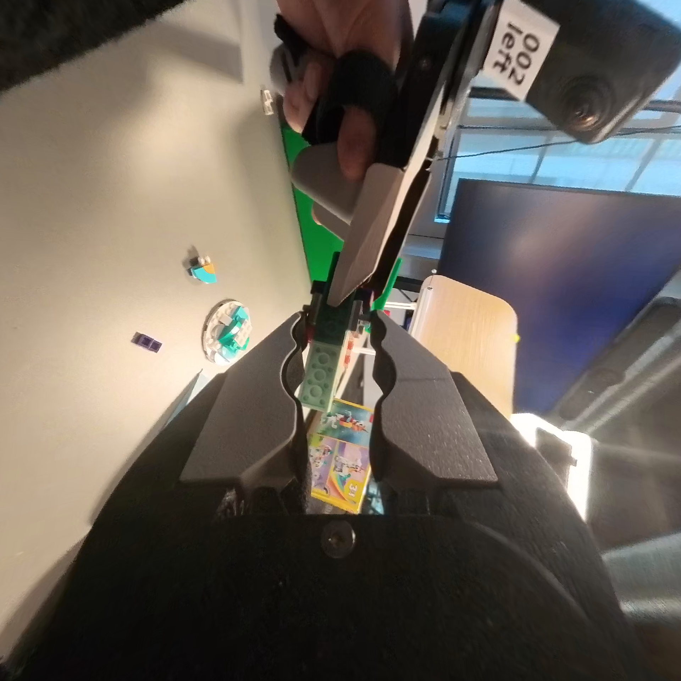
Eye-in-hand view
distance camera the surface at [343, 484]
Report lengths in inches.
=> 20.5
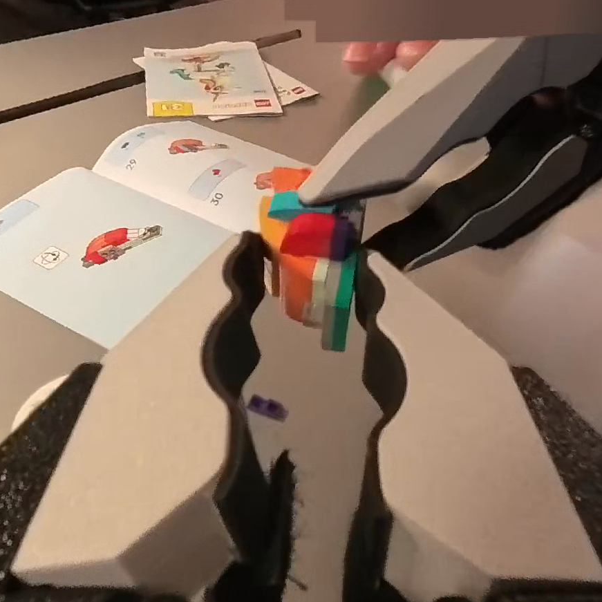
distance camera the surface at [205, 323]
Report lengths in inches.
=> 4.1
